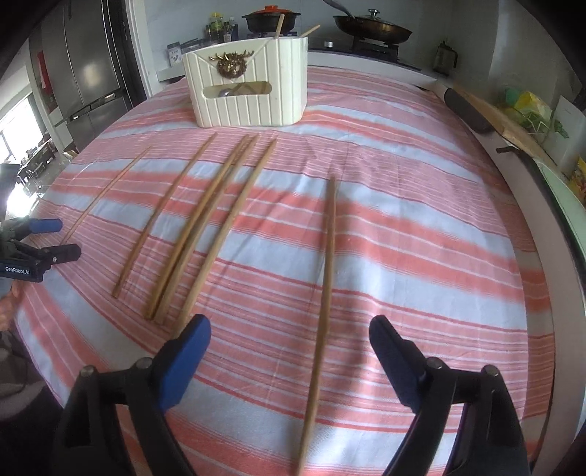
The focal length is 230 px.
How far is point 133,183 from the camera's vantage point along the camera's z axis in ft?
0.717

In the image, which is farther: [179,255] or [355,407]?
[179,255]

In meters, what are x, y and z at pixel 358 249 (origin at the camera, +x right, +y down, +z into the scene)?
(0.050, -0.003, 0.157)

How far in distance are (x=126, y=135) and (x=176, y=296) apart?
395 millimetres

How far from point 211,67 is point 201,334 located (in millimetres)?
292

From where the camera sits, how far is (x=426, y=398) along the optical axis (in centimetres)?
5.0

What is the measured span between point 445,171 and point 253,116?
0.256 metres

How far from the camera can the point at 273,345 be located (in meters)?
0.125

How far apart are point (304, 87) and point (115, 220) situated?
30.3 centimetres

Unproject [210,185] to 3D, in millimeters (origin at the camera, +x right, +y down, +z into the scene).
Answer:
(-75, -65, 201)

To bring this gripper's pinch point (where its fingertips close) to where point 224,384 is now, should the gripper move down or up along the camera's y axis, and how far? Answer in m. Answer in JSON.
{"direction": "down", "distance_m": 0.040}

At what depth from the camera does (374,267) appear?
14.9cm

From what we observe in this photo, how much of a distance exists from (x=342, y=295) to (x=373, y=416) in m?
0.080

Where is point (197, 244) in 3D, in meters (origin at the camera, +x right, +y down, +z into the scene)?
(-0.071, -0.007, 0.165)

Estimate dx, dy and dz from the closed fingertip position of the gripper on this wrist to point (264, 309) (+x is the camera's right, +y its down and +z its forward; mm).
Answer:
(-16, -1, 8)

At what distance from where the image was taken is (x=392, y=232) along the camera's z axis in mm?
166

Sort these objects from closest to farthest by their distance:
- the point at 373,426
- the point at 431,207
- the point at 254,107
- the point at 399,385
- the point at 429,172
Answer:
the point at 399,385
the point at 373,426
the point at 431,207
the point at 429,172
the point at 254,107

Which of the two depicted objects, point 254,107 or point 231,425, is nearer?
point 231,425

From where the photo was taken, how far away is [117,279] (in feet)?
0.485

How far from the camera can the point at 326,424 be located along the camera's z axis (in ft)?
0.311

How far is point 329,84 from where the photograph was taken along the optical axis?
0.389 m

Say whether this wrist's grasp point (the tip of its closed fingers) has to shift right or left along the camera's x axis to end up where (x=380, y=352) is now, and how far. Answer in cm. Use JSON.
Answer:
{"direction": "right", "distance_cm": 4.3}

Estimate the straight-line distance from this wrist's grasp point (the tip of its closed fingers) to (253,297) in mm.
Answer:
28

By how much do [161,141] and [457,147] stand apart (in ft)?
1.519

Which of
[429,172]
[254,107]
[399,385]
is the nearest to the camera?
[399,385]

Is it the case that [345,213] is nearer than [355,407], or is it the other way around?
[355,407]

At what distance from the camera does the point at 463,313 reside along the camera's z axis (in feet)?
0.415
